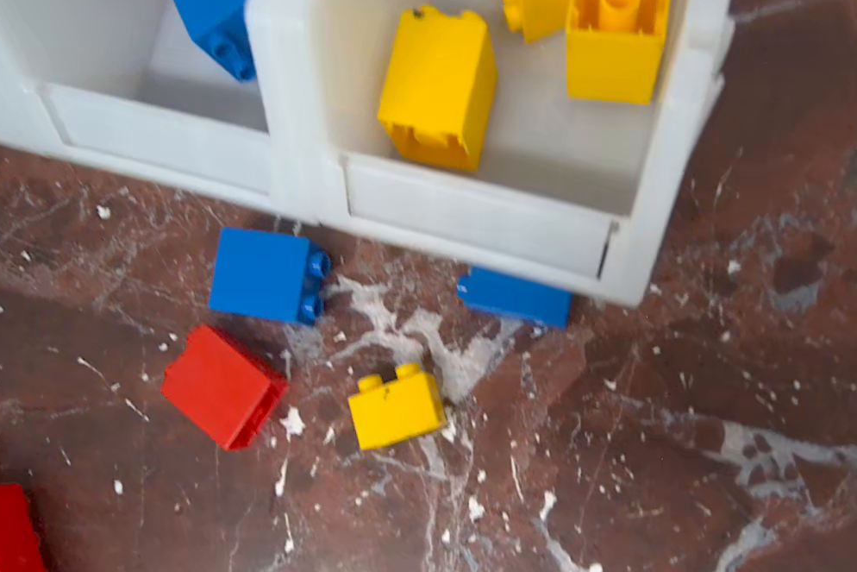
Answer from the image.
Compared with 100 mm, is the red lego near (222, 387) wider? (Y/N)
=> N
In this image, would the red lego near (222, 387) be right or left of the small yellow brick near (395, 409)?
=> Left
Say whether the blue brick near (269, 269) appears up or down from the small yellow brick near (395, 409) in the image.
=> Up
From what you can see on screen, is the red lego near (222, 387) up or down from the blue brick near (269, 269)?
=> Down
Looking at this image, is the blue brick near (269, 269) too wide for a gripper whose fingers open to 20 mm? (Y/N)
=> Y
